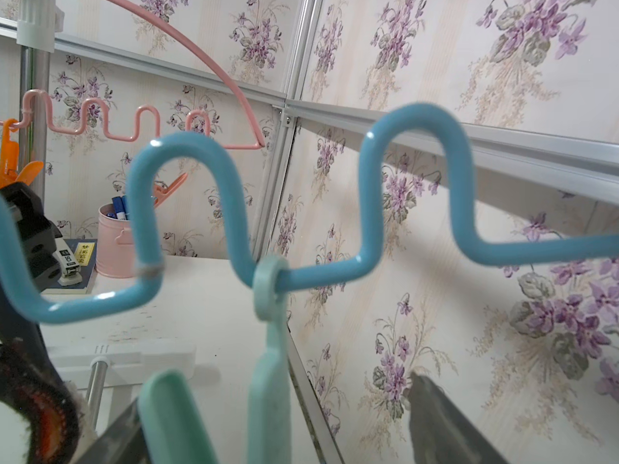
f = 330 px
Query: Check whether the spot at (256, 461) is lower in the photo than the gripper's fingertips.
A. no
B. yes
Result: B. yes
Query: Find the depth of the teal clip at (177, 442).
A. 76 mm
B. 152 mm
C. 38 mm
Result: A. 76 mm
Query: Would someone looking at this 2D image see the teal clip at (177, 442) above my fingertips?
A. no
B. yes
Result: A. no
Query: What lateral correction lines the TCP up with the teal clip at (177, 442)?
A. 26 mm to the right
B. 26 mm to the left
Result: B. 26 mm to the left
